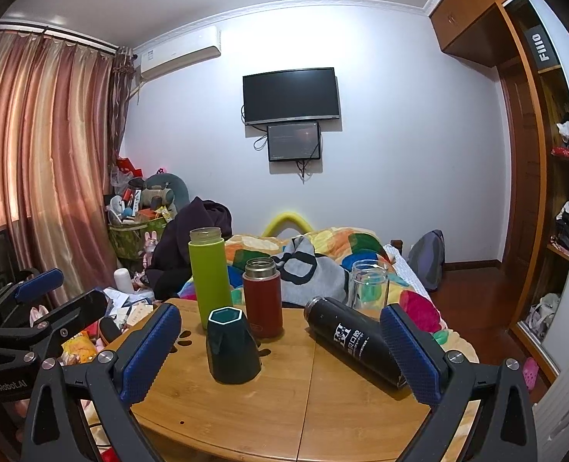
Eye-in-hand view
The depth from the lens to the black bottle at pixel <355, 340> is 28 centimetres.
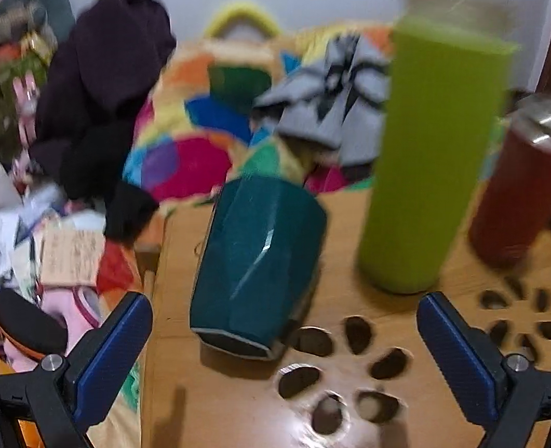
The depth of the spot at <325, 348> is 18 centimetres.
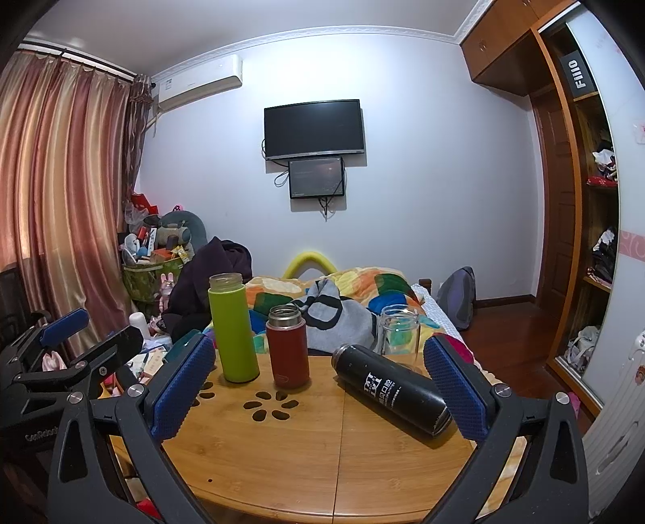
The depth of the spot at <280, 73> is 159 centimetres.
